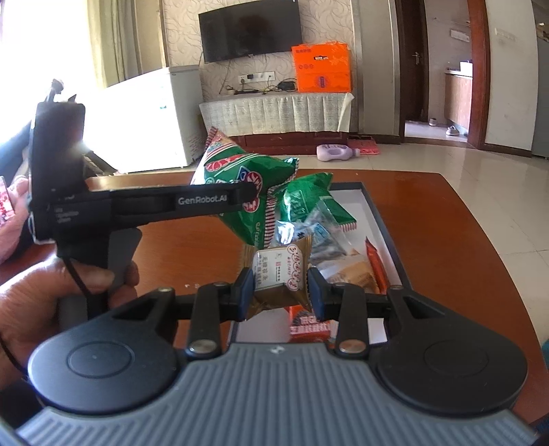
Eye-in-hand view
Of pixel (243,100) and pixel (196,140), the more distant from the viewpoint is pixel (196,140).
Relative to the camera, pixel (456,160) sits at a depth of 1.78 metres.
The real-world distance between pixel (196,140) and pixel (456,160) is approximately 2.31 metres.
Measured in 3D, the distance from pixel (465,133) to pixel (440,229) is 3.07 metres.
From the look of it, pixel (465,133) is 2.42 metres from the camera.
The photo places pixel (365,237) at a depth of 0.34 metres.
